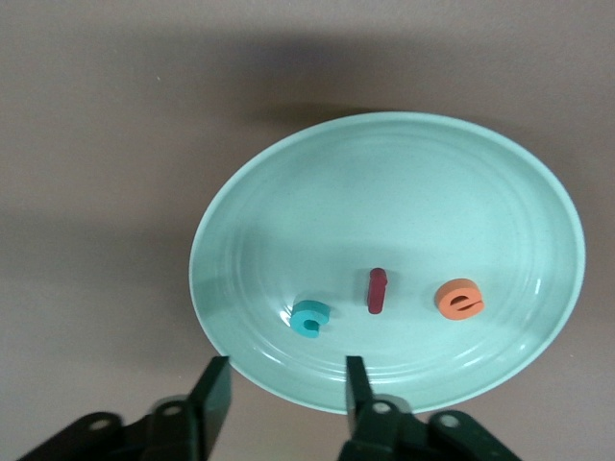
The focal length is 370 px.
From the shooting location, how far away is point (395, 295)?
217 millimetres

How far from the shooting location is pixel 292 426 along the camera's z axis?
303 mm

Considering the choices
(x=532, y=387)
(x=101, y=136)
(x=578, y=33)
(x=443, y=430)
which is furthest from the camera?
(x=532, y=387)

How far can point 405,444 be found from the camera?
0.343ft

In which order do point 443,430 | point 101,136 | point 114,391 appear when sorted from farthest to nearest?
point 114,391 > point 101,136 > point 443,430

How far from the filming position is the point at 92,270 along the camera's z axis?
22.5cm

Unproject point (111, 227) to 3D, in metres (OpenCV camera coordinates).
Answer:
(-0.111, -0.004, 0.207)

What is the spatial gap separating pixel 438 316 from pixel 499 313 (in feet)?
0.11

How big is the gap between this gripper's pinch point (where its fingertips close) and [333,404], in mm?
96

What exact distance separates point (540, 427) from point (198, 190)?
31.0cm

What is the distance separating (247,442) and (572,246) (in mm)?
287

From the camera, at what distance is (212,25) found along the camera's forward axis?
6.00 inches

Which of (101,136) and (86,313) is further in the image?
(86,313)

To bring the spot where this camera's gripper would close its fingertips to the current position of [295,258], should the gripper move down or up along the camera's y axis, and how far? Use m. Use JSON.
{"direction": "up", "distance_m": 0.049}

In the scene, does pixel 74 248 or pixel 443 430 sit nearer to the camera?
pixel 443 430

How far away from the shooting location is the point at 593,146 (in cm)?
17.2

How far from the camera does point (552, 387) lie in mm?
263

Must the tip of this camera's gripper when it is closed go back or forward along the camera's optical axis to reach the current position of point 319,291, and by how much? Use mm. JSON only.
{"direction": "forward", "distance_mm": 54}

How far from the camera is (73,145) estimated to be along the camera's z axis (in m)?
0.18

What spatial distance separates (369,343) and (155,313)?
0.459 ft

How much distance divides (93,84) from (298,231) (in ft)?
0.39

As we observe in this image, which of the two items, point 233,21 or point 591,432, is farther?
point 591,432

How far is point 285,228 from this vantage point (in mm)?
196

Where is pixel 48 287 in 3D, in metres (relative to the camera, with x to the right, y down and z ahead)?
(-0.166, 0.034, 0.233)

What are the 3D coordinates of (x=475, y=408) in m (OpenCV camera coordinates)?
(0.125, 0.132, 0.280)

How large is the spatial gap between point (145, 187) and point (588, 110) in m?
0.21

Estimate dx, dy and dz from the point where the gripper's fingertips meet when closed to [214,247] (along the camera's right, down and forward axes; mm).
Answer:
(-39, -56, 27)
